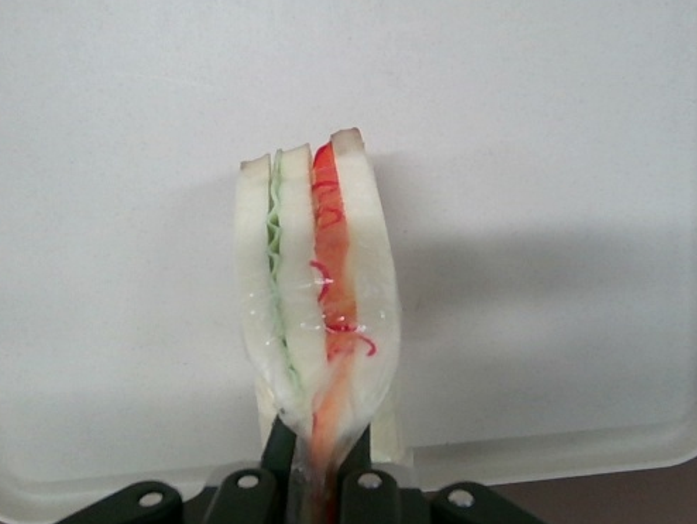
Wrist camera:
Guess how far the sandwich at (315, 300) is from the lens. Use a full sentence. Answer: The z-distance from the camera to the sandwich at (315, 300) is 6.4 inches.
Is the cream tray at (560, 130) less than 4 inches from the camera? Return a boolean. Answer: False
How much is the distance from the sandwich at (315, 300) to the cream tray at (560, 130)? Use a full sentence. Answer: As the crow flies, the sandwich at (315, 300) to the cream tray at (560, 130) is 5.8 inches.
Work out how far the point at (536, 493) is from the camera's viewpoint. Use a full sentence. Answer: Seen from the camera, the point at (536, 493) lies at a depth of 10.9 inches.
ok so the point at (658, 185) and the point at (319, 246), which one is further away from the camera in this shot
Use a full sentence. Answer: Of the point at (658, 185) and the point at (319, 246), the one sitting further away is the point at (658, 185).
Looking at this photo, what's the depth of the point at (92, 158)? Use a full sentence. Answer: From the lens, the point at (92, 158) is about 9.8 inches away.
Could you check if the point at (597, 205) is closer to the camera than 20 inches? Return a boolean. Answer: True
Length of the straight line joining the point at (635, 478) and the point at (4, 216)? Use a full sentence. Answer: The Euclidean distance from the point at (635, 478) to the point at (4, 216) measures 13.1 inches.
